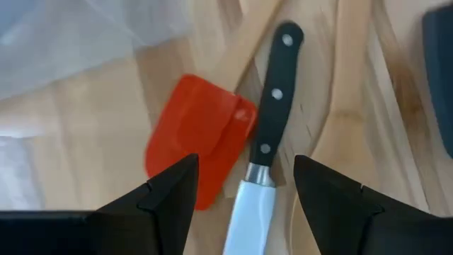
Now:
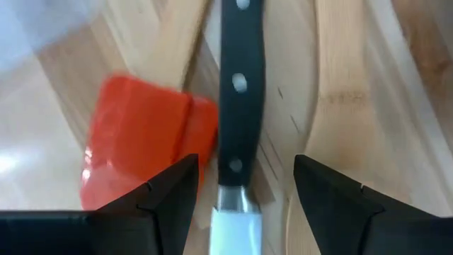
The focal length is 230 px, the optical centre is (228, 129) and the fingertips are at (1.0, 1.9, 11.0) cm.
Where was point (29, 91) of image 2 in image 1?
[122, 78]
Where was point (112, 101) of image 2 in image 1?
[183, 93]
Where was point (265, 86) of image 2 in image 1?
[292, 101]
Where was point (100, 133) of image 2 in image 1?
[170, 115]
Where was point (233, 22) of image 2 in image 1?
[279, 55]
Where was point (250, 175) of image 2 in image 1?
[273, 159]
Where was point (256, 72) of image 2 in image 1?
[288, 89]
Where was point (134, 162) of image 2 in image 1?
[190, 139]
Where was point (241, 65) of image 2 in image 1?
[278, 83]
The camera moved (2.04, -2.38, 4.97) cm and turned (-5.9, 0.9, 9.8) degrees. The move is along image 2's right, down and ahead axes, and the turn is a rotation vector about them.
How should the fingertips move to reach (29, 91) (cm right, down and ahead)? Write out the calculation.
Same point in image 1: (122, 78)
Lens distortion: small
Without the rotation = (122, 78) rotated by (5.9, -0.9, -9.8) degrees = (105, 72)
Shift in x = 105 − 29 = 76 px
Pixels from centre = 105 − 228 = -123 px
Depth = (focal length × move right − pixels from centre × move ahead) ÷ shift = (230 × 2.04 − (-123) × 4.97) ÷ 76 = (469.2 − (-611.31)) ÷ 76 = 1080.51 ÷ 76 = 14.2 cm
Right of the camera ≈ -12.5 cm
Down from the camera ≈ -2.4 cm
From the fingertips = (right, down, depth) − fingertips = (-12.5, -2.4, 14.2) − (1.0, 1.9, 11.0) = (-13.5, -4.3, 3.2) cm
Is that point where the fingertips would close? no
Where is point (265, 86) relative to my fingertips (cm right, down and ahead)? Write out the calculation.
Same point in image 1: (292, 101)
Lens distortion: small
Without the rotation = (292, 101) rotated by (5.9, -0.9, -9.8) degrees = (282, 66)
Shift in y = 66 − 86 = -20 px
Pixels from centre = 66 − 129 = -63 px
Depth = (focal length × move down − pixels from centre × move ahead) ÷ shift = (230 × (-2.38) − (-63) × 4.97) ÷ (-20) = (-547.4 − (-313.11)) ÷ (-20) = -234.29 ÷ (-20) = 11.7 cm
Right of the camera = (x − centre x) × depth ÷ focal length = (265 − 228) × 11.7 ÷ 230 = 1.9 cm
Down from the camera = (y − centre y) × depth ÷ focal length = (86 − 129) × 11.7 ÷ 230 = -2.2 cm
From the fingertips = (right, down, depth) − fingertips = (1.9, -2.2, 11.7) − (1.0, 1.9, 11.0) = (0.9, -4.1, 0.7) cm
Is that point where the fingertips would close? no
